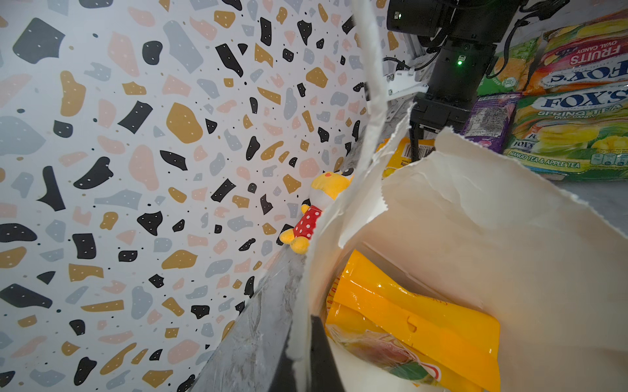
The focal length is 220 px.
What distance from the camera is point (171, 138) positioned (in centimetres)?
40.4

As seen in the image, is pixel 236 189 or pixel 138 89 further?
pixel 236 189

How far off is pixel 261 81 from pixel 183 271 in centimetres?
41.2

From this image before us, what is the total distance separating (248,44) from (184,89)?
0.153 meters

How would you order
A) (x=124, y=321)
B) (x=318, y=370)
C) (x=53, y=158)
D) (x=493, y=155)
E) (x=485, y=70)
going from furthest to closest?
(x=124, y=321)
(x=53, y=158)
(x=485, y=70)
(x=493, y=155)
(x=318, y=370)

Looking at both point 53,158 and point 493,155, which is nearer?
point 493,155

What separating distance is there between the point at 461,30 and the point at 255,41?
37.3cm

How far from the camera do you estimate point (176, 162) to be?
16.37 inches

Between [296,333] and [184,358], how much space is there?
58.5 centimetres

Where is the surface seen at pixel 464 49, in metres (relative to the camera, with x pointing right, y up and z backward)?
(0.170, 0.162, -0.241)

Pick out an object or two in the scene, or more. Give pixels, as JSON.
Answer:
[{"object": "orange-yellow packet", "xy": [407, 312]}]

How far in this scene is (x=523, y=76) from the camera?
0.378 m

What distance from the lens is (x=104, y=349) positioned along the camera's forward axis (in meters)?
0.411

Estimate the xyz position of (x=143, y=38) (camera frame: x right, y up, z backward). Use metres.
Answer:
(-0.270, 0.255, -0.355)

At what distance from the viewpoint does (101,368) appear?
0.415 meters

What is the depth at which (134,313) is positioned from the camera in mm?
427

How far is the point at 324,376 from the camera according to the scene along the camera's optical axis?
0.204 feet

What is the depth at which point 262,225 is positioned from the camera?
21.46 inches
